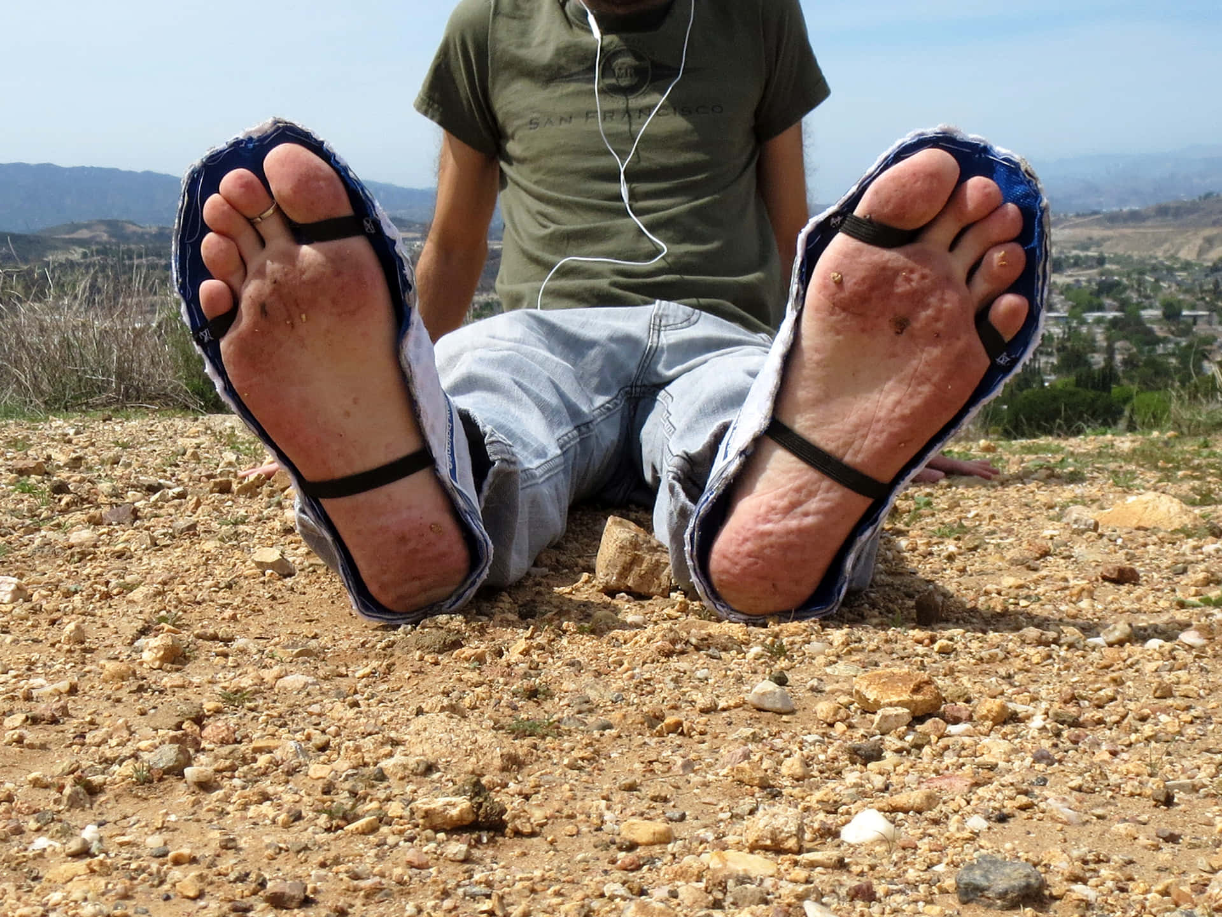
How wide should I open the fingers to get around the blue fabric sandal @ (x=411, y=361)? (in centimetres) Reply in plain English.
The blue fabric sandal @ (x=411, y=361) has a width of 12.1 cm.

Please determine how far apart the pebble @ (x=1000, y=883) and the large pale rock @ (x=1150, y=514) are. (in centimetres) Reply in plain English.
Measured in 3D, the distance from the pebble @ (x=1000, y=883) to the large pale rock @ (x=1150, y=514) is 62.4 cm.

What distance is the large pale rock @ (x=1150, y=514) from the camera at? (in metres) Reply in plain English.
Along the camera's viewing axis, the large pale rock @ (x=1150, y=514) is 1.320 m out.

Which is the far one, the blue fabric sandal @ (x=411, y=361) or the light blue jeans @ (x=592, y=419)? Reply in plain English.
Between the blue fabric sandal @ (x=411, y=361) and the light blue jeans @ (x=592, y=419), the object deeper in the scene is the light blue jeans.

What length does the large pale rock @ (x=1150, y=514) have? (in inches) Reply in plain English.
Measured end to end, the large pale rock @ (x=1150, y=514) is approximately 3.2 in.

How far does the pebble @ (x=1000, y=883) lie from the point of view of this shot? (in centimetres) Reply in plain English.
The camera is separated from the pebble @ (x=1000, y=883) by 76.4 cm.

